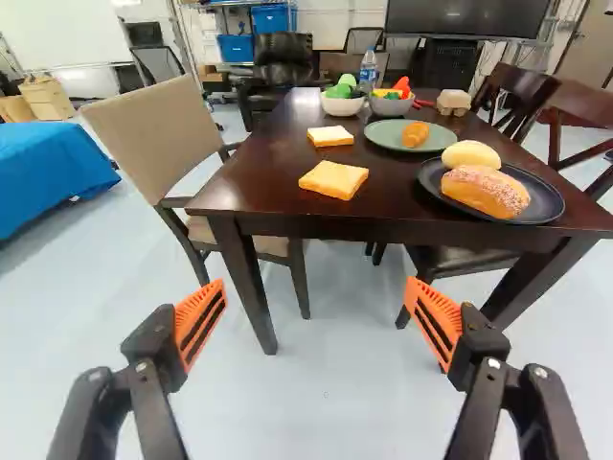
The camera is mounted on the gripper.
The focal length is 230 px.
Between the spot at pixel (x=316, y=384) and the spot at pixel (x=84, y=418), the more distant from the lens is the spot at pixel (x=316, y=384).
The depth at the spot at pixel (x=545, y=26) is 2970 millimetres.
The z-distance from the camera to the spot at pixel (x=147, y=357) is 104 millimetres.
Seen from the camera, the spot at pixel (x=105, y=34) lies at a depth of 3353 millimetres.
The estimated distance from the spot at pixel (x=84, y=418) to the spot at pixel (x=147, y=357) is 28 millimetres.
